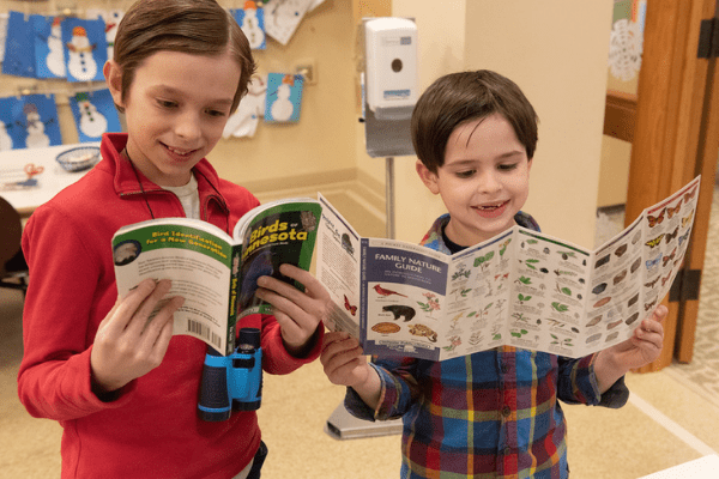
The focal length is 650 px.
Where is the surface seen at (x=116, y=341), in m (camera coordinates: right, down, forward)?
(-0.27, 0.11, 0.72)

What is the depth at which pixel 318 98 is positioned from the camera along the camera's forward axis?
3807 millimetres

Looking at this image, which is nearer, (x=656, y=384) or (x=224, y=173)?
(x=656, y=384)

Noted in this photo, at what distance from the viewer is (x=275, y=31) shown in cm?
357

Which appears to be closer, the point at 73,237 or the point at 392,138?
the point at 73,237

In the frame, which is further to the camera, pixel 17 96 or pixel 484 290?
pixel 17 96

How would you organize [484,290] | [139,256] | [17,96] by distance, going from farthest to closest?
[17,96]
[484,290]
[139,256]

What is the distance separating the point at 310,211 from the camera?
32.6 inches

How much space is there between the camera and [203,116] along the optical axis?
0.85 meters

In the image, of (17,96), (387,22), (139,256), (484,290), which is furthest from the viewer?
(17,96)

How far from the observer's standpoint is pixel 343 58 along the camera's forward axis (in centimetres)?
378

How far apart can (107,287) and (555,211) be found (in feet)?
6.29

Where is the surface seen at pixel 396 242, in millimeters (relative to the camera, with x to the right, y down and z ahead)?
(46, 4, 827)

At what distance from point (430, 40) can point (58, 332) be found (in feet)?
6.20

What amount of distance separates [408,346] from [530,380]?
0.25 m

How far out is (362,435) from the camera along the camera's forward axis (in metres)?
2.16

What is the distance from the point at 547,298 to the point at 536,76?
4.95 feet

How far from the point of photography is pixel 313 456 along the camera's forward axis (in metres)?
2.06

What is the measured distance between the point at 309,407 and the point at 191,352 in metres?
1.48

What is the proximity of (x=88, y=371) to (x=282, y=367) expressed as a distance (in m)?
0.32

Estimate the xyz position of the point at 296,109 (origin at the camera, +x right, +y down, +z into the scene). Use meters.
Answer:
(-0.36, -0.75, 3.75)

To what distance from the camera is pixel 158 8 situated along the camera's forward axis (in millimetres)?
825

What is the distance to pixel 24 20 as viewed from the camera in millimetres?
3143
